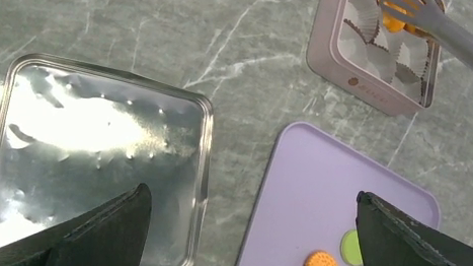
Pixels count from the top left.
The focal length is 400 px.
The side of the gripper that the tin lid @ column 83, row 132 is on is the left.
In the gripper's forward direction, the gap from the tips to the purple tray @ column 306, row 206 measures 17.1 centimetres.
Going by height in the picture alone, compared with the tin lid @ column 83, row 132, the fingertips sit lower.
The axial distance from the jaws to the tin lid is 15.5 centimetres.
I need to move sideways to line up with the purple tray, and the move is 5.0 centimetres to the right.
